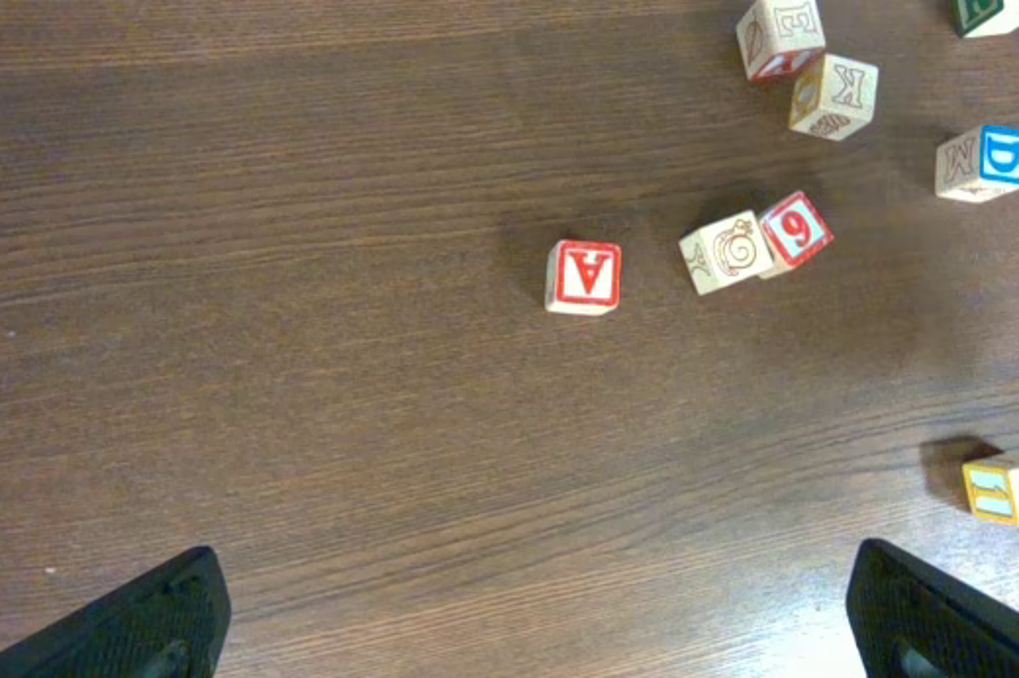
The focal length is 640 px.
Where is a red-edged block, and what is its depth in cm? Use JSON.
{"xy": [586, 263], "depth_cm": 29.4}
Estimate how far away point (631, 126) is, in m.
0.34
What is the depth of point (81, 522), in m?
0.28
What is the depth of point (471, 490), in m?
0.31
